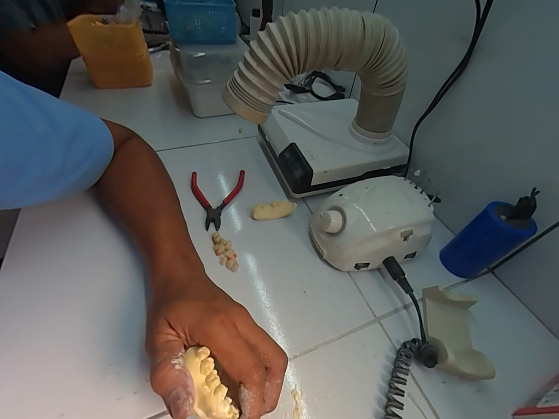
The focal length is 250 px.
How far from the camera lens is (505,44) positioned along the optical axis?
29.2 cm

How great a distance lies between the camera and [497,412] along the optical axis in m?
0.245

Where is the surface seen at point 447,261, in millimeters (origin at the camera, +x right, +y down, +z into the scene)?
(230, 71, 344)

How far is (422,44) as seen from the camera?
1.079ft

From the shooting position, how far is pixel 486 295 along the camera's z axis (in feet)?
1.064

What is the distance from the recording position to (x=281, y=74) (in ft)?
0.875

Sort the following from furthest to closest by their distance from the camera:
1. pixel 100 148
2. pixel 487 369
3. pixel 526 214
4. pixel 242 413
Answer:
1. pixel 100 148
2. pixel 526 214
3. pixel 487 369
4. pixel 242 413

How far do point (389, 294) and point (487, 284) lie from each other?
0.137 meters

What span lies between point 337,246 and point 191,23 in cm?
45.6

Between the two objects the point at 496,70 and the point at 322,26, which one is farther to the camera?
the point at 496,70

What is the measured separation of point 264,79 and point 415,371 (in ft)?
1.133

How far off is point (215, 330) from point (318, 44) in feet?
0.945

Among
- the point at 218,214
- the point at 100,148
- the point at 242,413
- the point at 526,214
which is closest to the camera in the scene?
the point at 242,413

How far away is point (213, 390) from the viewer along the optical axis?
0.594 feet

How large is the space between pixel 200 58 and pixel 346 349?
1.769ft

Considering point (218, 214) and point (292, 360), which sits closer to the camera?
point (292, 360)

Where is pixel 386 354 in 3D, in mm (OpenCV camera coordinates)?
(116, 157, 272)

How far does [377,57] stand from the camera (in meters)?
0.290

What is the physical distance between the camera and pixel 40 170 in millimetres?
255

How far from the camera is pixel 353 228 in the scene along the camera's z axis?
0.996 ft

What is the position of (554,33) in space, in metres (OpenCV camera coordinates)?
(0.303, -0.194, 0.277)

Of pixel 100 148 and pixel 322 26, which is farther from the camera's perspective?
pixel 100 148

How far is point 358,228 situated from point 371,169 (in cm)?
13.9
